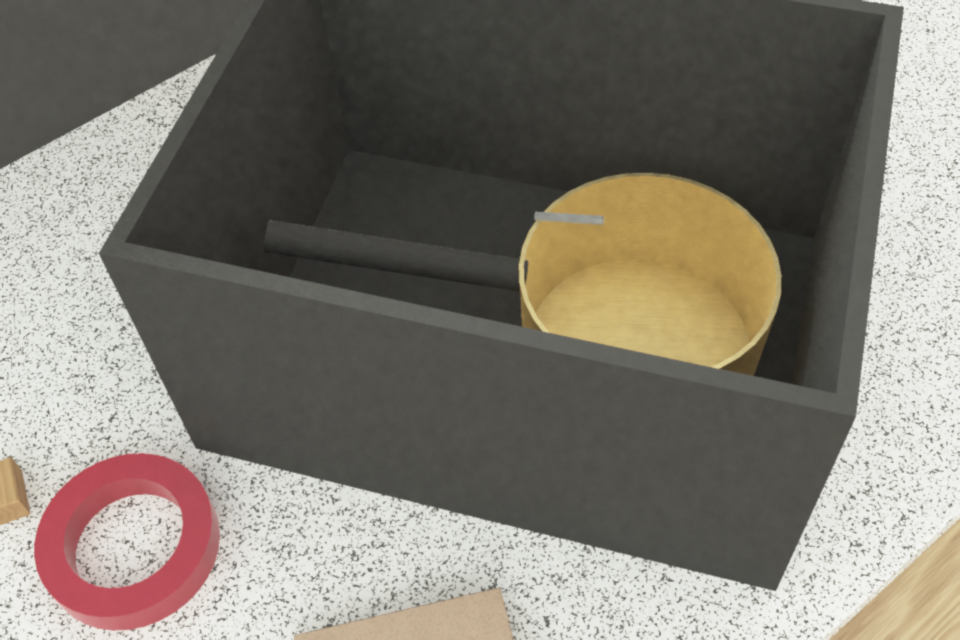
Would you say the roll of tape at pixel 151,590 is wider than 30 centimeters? no
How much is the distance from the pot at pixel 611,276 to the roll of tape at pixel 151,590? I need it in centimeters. Just about 39.2 centimeters.
